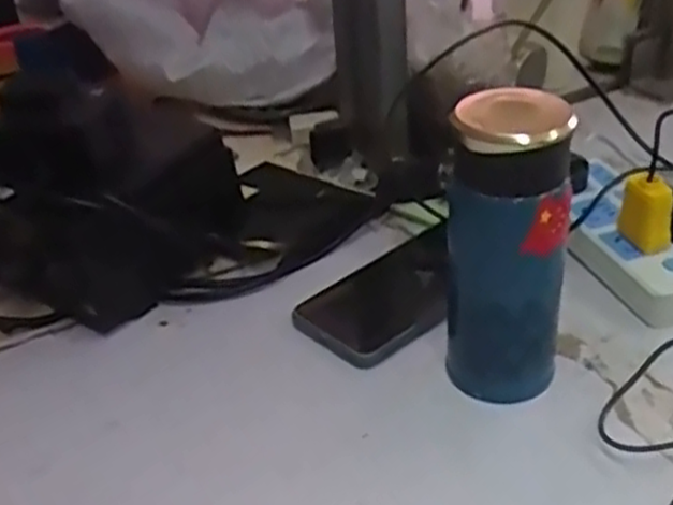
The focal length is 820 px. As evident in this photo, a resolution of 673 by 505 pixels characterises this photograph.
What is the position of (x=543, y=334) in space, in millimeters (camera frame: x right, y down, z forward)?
(116, 46, 453)

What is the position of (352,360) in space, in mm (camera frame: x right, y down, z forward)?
(10, 65, 493)

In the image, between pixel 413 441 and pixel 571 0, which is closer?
pixel 413 441

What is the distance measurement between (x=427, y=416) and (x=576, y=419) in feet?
0.271

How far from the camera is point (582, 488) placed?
41.1cm

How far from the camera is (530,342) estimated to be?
1.469ft

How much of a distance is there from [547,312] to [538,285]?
0.025 meters

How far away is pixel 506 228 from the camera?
0.401m

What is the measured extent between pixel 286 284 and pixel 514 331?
0.192 meters

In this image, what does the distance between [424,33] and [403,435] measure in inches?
12.96

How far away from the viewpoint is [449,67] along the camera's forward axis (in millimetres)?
633

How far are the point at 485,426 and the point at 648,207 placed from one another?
0.186 metres

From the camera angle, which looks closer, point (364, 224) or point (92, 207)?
point (92, 207)

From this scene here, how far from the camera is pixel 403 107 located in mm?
646

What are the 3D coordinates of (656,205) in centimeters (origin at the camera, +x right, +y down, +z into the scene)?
(20.6, -3.0, 51.8)

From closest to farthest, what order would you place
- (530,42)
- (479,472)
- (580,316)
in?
(479,472) → (580,316) → (530,42)

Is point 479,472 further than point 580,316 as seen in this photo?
No

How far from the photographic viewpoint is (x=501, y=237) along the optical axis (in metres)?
0.404

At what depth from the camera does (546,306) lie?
0.444 metres

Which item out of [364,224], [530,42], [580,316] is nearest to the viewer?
[580,316]

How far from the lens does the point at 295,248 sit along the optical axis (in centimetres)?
58.6

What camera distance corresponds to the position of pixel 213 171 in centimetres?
60.2

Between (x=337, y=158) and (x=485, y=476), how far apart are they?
33.7 centimetres
